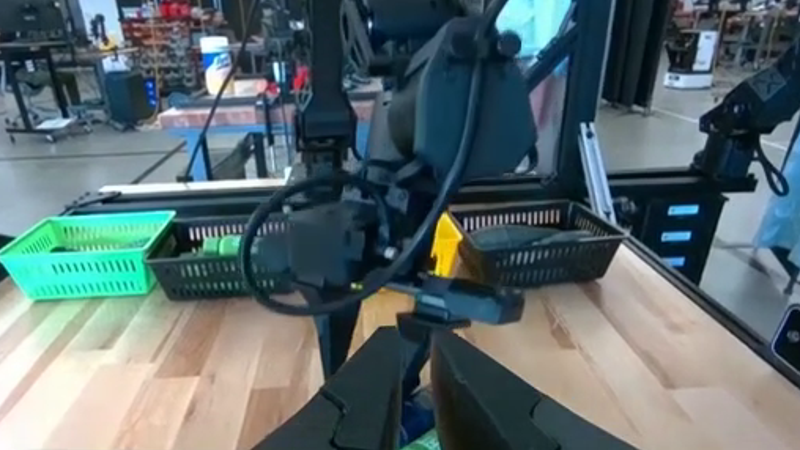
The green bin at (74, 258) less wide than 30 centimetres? yes
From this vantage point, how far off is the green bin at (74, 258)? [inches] 19.7
